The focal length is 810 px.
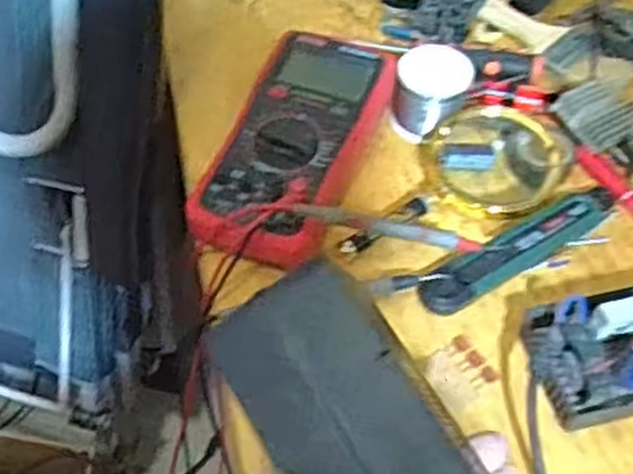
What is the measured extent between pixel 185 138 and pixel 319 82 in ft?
0.372

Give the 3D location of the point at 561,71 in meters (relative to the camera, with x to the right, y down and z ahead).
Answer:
(0.188, -0.128, 0.629)

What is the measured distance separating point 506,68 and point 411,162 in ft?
0.348

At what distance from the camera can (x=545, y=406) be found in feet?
1.556

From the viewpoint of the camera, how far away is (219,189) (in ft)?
1.719

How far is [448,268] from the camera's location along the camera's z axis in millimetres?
518

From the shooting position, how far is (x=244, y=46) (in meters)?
0.663

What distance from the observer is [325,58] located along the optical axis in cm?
57.7

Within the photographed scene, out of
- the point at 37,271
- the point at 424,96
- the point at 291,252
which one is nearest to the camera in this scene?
the point at 291,252

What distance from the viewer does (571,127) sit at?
1.936ft

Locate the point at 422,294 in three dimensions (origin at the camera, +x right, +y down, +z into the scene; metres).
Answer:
(0.067, 0.036, 0.514)

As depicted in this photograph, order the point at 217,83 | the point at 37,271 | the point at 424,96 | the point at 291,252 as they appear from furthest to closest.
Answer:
the point at 37,271 > the point at 217,83 > the point at 424,96 > the point at 291,252

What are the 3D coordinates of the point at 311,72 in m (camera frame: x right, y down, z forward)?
(-0.003, -0.117, 0.571)

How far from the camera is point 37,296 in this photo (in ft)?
2.424

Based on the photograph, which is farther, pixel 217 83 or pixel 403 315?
pixel 217 83

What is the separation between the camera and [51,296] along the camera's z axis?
2.384 ft

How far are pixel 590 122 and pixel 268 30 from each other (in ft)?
0.880

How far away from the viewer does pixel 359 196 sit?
56.9 cm

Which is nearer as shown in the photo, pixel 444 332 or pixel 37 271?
pixel 444 332

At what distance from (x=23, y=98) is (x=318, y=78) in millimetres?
249

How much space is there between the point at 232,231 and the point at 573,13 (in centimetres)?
38.7

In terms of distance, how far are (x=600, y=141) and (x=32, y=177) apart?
0.452 m

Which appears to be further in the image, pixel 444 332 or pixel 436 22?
pixel 436 22
